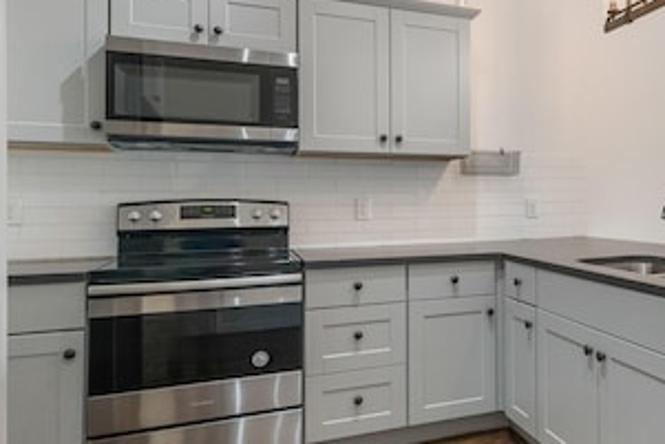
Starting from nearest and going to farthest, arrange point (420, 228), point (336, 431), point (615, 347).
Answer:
1. point (615, 347)
2. point (336, 431)
3. point (420, 228)

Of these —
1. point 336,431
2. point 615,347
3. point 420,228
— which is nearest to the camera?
point 615,347

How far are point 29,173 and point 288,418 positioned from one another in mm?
1626

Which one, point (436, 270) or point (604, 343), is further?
point (436, 270)

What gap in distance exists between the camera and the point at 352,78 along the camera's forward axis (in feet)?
9.64

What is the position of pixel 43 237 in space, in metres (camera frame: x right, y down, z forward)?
(-1.25, 0.06, 3.06)

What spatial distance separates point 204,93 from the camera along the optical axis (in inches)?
108

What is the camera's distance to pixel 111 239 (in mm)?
3091

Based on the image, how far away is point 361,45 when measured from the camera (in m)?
2.93

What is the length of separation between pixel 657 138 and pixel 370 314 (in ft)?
7.92

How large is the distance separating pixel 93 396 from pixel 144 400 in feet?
0.57

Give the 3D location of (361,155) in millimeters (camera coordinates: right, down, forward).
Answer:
(181, -358, 3076)

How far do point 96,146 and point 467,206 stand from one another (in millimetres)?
1903

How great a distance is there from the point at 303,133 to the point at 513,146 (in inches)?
52.8

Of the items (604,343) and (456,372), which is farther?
(456,372)

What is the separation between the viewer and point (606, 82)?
3.46m

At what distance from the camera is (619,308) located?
1821mm

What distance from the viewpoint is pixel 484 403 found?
2817 millimetres

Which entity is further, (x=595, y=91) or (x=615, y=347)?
(x=595, y=91)

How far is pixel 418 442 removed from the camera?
287cm

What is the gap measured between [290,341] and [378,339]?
1.31ft

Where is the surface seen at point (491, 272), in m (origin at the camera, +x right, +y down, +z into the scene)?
(0.82, 0.26, 2.80)

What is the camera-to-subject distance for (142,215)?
2.89 meters
